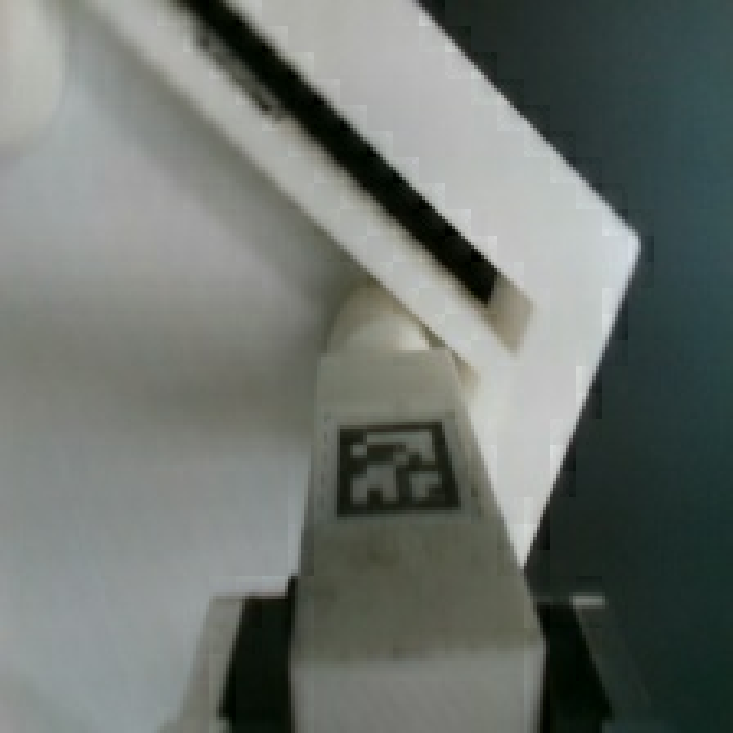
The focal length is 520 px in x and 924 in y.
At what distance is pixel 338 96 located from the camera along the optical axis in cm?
12.1

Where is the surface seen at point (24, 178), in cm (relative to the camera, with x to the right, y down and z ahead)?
(-9.7, -2.9, 14.5)

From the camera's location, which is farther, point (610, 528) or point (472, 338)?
point (610, 528)

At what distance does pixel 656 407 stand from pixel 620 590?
38 mm

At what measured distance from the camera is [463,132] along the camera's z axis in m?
0.12

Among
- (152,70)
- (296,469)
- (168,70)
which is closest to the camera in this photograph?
(168,70)

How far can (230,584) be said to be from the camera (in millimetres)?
168

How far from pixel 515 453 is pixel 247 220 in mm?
84

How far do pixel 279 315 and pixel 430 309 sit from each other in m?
0.05

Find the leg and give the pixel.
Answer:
(400, 459)

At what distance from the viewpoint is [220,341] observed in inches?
6.11

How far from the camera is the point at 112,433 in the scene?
15.8 centimetres

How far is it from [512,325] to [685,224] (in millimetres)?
68

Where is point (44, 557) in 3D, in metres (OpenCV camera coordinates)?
(-0.104, 0.035, 0.164)

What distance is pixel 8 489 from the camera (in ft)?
0.52

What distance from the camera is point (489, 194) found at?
0.13m

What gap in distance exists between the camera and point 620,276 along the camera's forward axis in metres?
0.13
